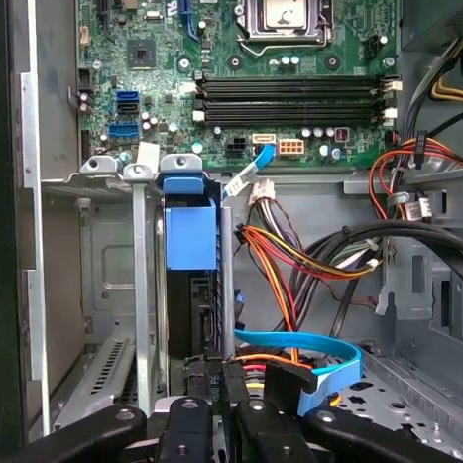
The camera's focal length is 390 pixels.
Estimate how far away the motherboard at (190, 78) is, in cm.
29.6
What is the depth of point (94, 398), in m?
0.210
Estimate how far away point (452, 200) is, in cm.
24.7
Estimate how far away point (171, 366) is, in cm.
17.4
